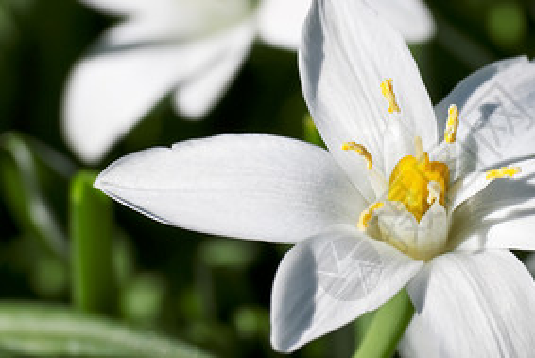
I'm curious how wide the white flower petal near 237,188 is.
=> 0.7 centimeters
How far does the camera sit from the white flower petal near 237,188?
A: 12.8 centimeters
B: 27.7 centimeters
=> A
